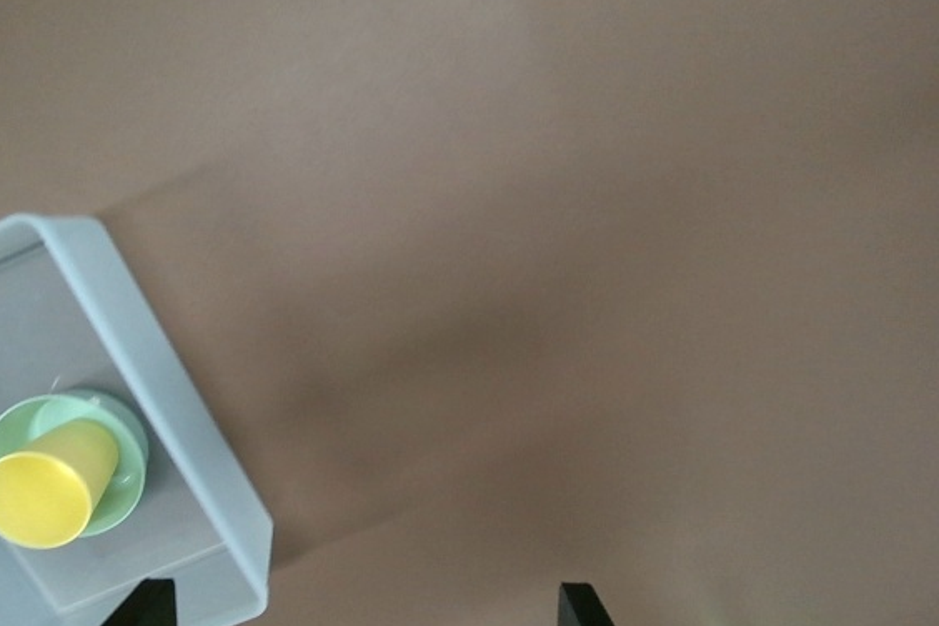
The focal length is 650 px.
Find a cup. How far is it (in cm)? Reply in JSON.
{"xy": [37, 495], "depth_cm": 45.8}
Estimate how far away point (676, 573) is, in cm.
62.2
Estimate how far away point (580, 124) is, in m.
0.488
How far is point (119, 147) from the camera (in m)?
0.476
